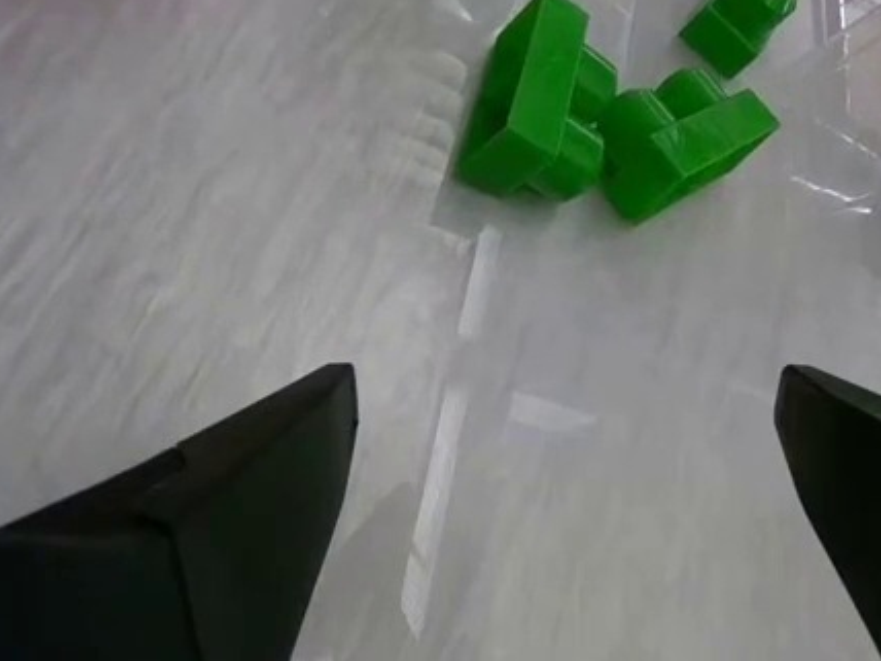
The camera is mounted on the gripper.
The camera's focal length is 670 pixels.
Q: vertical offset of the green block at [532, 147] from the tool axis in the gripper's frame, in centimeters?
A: 2.8 up
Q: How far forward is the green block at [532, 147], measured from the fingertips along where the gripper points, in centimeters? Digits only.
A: 10.0
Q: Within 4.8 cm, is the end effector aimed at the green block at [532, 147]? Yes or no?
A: Yes
